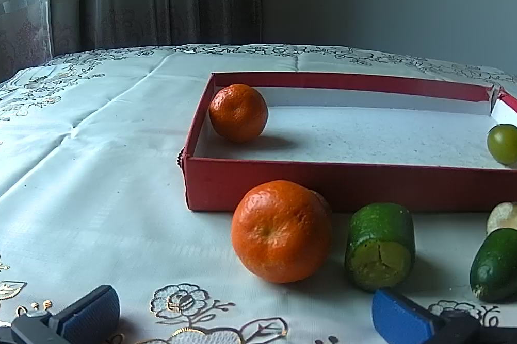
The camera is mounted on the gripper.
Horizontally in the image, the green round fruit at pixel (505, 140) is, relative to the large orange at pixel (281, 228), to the right.
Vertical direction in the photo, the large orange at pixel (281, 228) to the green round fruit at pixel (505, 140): up.
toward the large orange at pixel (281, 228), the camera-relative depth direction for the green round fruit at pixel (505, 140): closer
